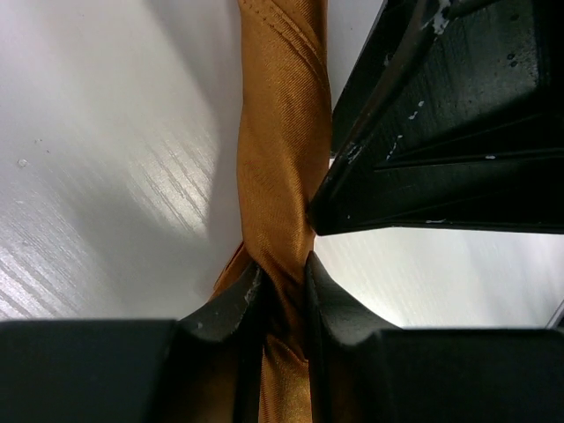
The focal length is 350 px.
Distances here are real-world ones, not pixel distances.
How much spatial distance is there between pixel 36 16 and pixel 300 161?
0.093 metres

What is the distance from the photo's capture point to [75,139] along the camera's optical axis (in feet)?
0.368

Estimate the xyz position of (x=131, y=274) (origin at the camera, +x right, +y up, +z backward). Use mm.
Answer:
(-57, -22, -126)

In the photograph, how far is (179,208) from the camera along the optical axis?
0.132 m

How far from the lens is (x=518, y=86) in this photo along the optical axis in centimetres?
7.5

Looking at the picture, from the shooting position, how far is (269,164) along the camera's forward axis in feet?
0.415

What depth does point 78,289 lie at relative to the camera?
11.8cm

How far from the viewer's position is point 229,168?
140mm

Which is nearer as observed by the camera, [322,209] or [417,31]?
[417,31]

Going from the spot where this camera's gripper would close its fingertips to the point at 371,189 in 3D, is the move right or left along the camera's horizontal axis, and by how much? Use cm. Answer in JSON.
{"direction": "right", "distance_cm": 2.8}

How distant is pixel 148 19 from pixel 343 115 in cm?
8.2

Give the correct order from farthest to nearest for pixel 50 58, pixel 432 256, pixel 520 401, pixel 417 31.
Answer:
pixel 432 256, pixel 50 58, pixel 417 31, pixel 520 401

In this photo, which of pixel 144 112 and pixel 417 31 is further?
pixel 144 112

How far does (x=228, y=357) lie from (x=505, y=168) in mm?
80

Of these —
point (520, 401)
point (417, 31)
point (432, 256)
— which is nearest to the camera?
point (520, 401)

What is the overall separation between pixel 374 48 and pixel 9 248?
143 millimetres

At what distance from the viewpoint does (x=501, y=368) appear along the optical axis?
31mm

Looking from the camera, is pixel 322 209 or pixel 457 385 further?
pixel 322 209

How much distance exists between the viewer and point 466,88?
7.8 cm

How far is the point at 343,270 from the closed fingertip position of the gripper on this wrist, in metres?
0.043

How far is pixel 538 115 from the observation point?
7.7 cm

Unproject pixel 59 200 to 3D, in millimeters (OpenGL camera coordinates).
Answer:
(-74, 4, -112)

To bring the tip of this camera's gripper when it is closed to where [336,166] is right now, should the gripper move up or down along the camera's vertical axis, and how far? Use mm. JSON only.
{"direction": "up", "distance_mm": 33}

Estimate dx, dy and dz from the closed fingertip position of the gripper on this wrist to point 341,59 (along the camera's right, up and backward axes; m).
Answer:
(0.027, 0.090, -0.011)

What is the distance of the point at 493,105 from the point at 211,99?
96mm

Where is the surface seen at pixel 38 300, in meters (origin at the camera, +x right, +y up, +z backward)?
(-0.082, -0.029, -0.112)

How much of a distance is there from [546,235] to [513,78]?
0.905ft
